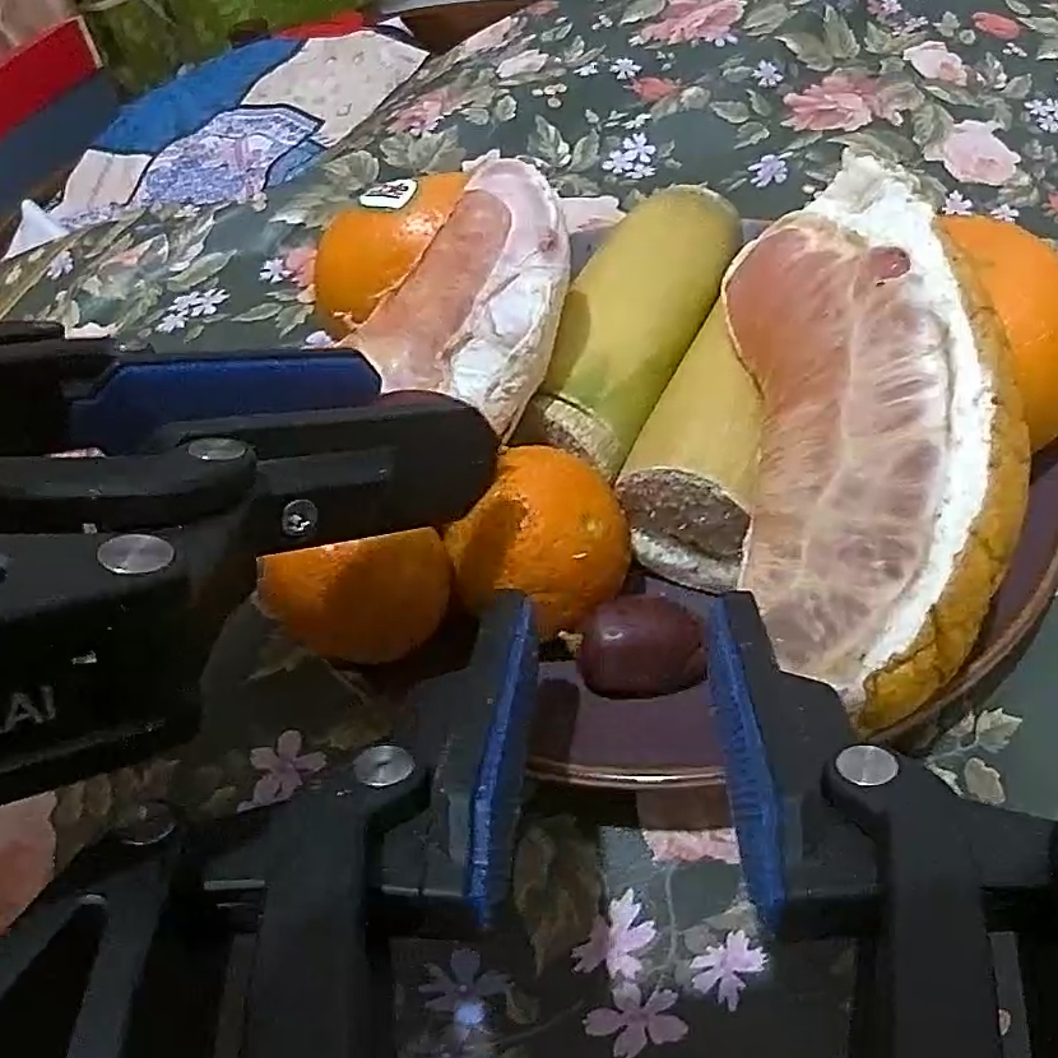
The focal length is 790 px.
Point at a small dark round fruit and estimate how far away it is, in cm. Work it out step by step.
Position in the image: (640, 643)
Edges: (641, 595), (641, 696)
Size in the image = 696 - 595 = 101 px
Physical size ~ 1.8 cm
Depth = focal length * physical size / size in the image = 790 * 1.8 / 101 = 14.1 cm
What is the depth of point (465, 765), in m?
0.08
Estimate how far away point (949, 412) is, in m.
0.11
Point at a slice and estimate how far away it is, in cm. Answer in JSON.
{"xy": [889, 505], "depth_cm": 11.2}
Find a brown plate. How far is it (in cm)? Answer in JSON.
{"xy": [590, 741], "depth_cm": 12.4}
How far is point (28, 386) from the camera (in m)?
0.10
